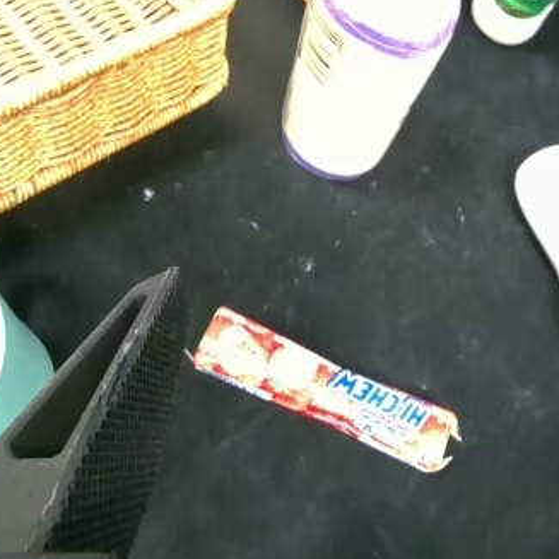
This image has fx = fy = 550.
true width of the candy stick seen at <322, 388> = 27mm
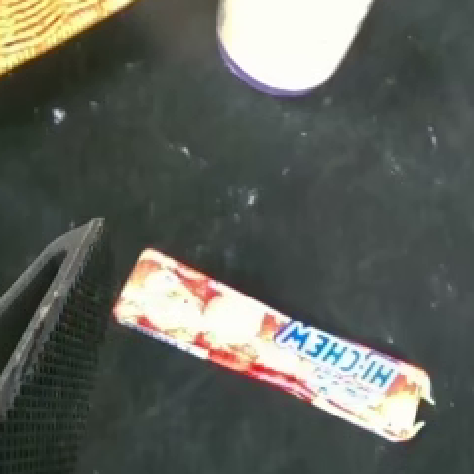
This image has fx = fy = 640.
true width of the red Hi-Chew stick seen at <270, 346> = 26mm
